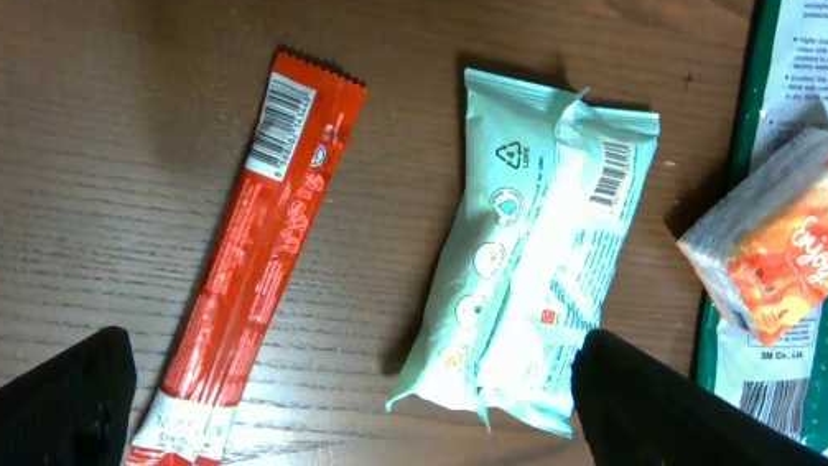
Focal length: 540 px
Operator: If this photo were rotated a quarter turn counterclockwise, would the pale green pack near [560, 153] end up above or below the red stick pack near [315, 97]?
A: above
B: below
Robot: A
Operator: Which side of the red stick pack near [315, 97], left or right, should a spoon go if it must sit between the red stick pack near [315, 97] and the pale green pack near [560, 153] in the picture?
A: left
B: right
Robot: B
